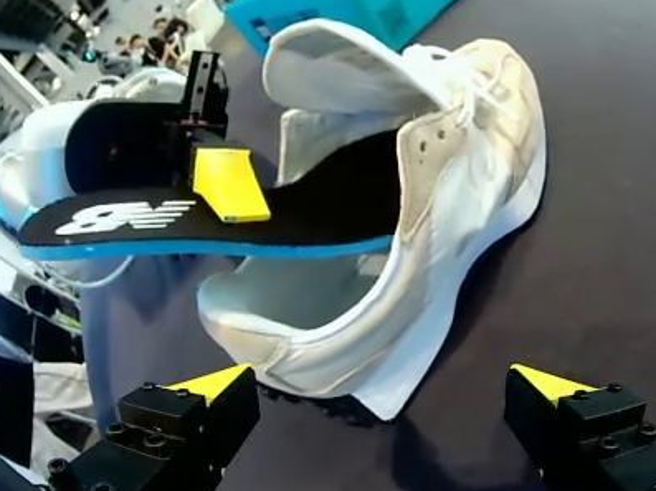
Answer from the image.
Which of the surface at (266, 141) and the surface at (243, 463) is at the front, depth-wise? The surface at (243, 463)
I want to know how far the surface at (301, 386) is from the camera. 14.8 cm
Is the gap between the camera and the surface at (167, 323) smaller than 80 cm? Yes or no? Yes
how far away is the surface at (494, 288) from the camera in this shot 19.2 cm
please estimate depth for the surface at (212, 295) 14.2 cm
